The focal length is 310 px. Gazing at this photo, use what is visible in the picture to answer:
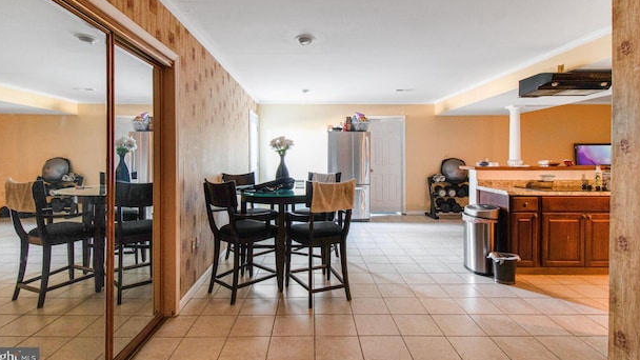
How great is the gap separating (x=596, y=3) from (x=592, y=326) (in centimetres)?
245

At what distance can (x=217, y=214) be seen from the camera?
3.60m

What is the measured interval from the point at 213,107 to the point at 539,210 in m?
3.57

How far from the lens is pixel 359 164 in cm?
600

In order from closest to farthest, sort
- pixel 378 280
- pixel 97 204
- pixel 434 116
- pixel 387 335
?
1. pixel 97 204
2. pixel 387 335
3. pixel 378 280
4. pixel 434 116

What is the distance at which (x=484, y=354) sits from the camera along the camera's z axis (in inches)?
76.5

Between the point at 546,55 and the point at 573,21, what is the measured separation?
95 cm

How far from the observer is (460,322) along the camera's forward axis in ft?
7.59

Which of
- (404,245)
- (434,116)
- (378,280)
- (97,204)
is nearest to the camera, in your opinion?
(97,204)

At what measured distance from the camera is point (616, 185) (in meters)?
1.41

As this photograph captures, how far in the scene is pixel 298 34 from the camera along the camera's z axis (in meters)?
3.00

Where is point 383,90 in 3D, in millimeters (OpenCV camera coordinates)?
(1108, -1572, 5455)

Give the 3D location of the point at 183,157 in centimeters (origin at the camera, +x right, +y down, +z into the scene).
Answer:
(-109, -18, 248)

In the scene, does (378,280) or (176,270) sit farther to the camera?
(378,280)

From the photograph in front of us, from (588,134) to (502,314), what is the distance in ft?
20.8

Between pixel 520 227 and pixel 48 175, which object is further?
pixel 520 227

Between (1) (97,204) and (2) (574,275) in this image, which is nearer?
(1) (97,204)

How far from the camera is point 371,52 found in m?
3.54

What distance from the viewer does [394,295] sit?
9.11ft

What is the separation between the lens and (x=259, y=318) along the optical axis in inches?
92.8

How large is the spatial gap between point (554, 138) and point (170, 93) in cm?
751

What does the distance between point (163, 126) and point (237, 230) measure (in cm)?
98

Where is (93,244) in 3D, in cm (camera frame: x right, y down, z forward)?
(-119, 34, 162)
